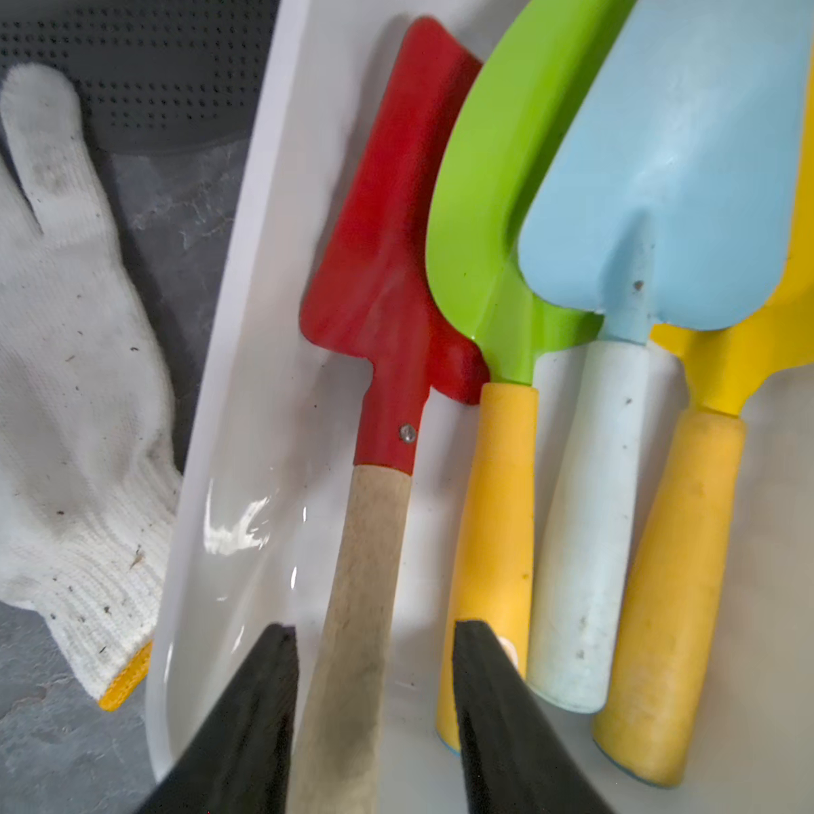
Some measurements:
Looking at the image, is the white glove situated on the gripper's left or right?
left

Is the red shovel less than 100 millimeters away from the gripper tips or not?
yes

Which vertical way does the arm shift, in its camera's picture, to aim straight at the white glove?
up

